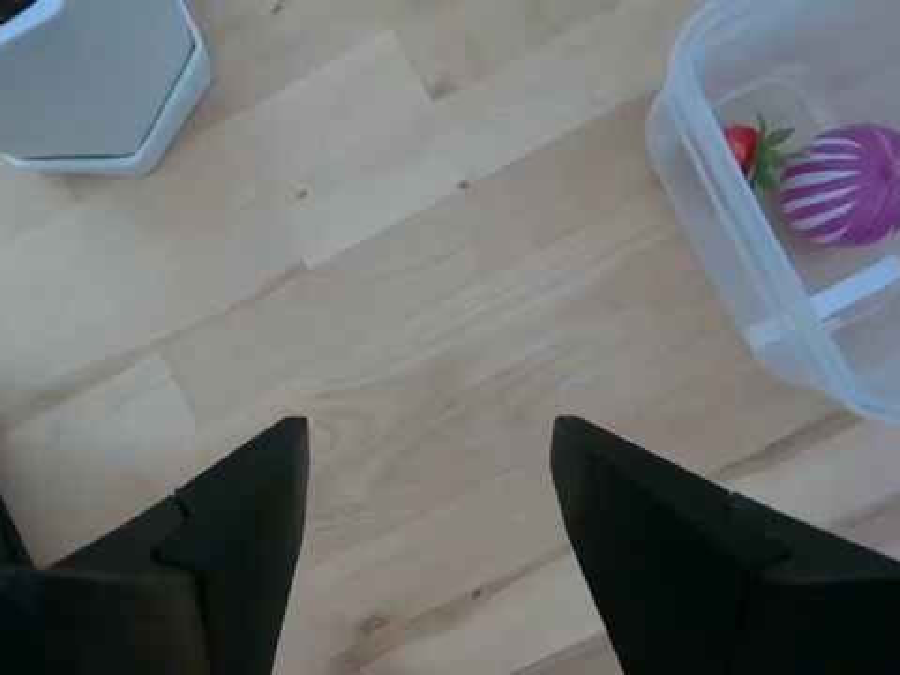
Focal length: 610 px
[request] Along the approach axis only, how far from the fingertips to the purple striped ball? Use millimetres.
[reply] 171 mm
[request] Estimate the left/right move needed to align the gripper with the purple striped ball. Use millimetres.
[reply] 194 mm right
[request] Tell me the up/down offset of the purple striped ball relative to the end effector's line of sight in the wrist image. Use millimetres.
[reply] 34 mm up
